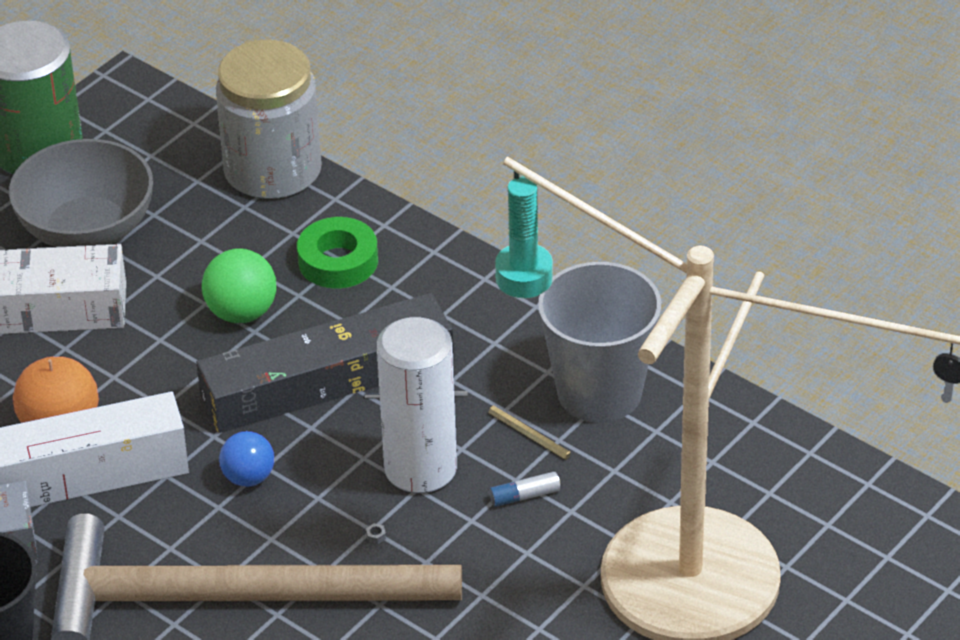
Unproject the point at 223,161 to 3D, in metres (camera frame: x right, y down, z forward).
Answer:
(-0.206, -0.127, 2.662)

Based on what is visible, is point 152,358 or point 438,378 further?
point 152,358

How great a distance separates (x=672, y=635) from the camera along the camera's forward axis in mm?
2299

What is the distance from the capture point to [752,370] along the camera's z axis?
147.73 inches

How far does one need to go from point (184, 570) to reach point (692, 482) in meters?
0.366

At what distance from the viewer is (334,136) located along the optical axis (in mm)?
4065

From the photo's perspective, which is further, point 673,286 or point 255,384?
point 673,286

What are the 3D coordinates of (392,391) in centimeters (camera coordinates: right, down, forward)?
(-6.2, 5.1, 234.9)

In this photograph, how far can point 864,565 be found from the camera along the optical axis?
2.358 meters

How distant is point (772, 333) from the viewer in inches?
149.42

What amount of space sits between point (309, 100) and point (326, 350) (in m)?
0.238

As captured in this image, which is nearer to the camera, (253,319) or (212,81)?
(253,319)

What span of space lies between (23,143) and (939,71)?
175.7cm

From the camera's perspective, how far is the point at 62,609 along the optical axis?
91.01 inches

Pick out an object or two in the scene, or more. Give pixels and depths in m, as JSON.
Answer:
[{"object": "can", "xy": [417, 404], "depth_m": 2.351}, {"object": "battery", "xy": [524, 489], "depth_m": 2.402}]

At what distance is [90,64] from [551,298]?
6.031ft

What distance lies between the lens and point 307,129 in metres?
2.623

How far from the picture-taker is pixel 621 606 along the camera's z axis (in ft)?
7.602
